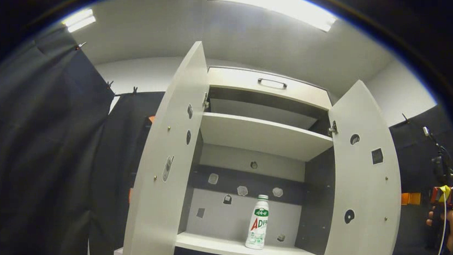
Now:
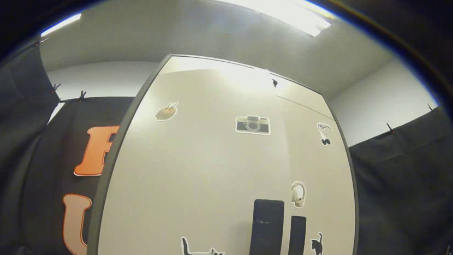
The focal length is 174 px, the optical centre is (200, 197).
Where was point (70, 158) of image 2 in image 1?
[132, 141]
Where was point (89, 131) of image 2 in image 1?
[146, 120]
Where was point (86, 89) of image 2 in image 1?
[137, 84]
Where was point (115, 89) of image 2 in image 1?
[161, 84]
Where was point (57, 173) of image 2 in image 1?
[122, 154]
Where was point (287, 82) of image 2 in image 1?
[295, 81]
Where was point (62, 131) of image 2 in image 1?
[123, 120]
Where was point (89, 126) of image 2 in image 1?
[145, 116]
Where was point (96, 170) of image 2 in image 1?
hidden
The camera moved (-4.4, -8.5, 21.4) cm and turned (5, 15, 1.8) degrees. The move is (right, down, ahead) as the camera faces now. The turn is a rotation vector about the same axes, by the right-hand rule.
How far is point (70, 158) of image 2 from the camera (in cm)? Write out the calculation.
Same point in image 1: (132, 141)
Lens distortion: too large to triangulate
Estimated depth ≈ 65.4 cm
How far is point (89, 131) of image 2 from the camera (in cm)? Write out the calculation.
Same point in image 1: (146, 120)
Lens distortion: too large to triangulate
Estimated depth ≈ 70.9 cm
